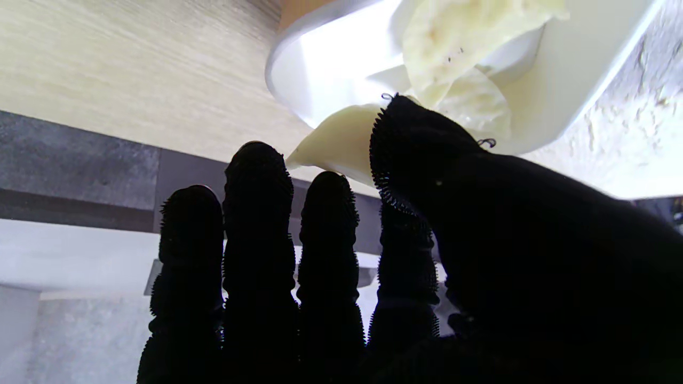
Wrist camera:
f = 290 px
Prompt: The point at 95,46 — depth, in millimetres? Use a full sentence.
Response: The point at 95,46 lies at roughly 166 millimetres from the camera.

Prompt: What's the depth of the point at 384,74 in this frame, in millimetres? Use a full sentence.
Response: The point at 384,74 lies at roughly 188 millimetres from the camera.

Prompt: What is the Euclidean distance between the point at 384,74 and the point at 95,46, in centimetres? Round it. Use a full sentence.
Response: The segment joining the point at 384,74 and the point at 95,46 has a length of 17 centimetres.

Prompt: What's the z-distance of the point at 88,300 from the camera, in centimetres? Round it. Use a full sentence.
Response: Looking through the camera, the point at 88,300 is about 26 centimetres away.

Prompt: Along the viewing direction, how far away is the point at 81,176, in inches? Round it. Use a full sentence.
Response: Along the camera's viewing axis, the point at 81,176 is 11 inches out.

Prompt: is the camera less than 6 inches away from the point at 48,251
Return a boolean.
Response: false

